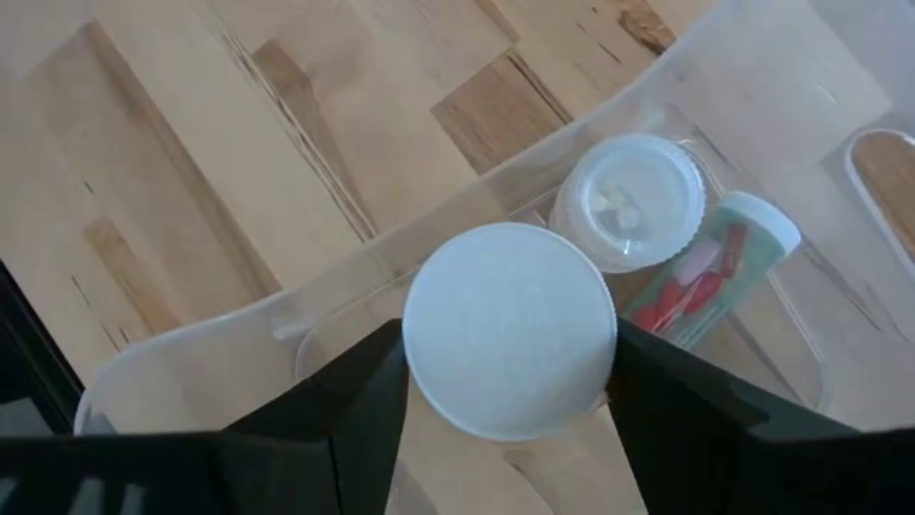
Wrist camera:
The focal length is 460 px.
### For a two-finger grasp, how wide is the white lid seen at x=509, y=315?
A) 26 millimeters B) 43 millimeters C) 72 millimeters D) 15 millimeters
B)

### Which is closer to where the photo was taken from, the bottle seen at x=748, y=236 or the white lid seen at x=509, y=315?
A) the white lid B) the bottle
A)

